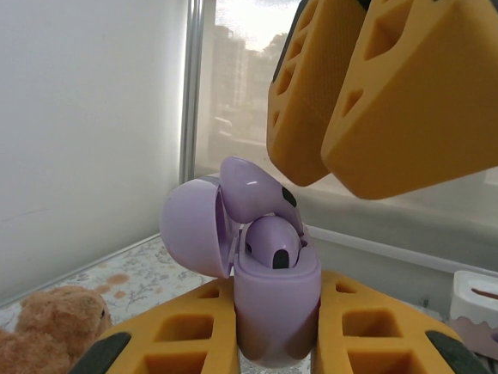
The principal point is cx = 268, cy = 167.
Write the position of the teddy bear relative to the camera as x, y, z, in centimetres, using the axes x right, y down, z forward.
Answer: (-25.5, 18.7, 41.1)
Express the location of the seated earbud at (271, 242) relative to the camera as a 3D vector in centimetres, with the axes being x right, y down, z forward.
Answer: (0.1, 1.6, 7.4)
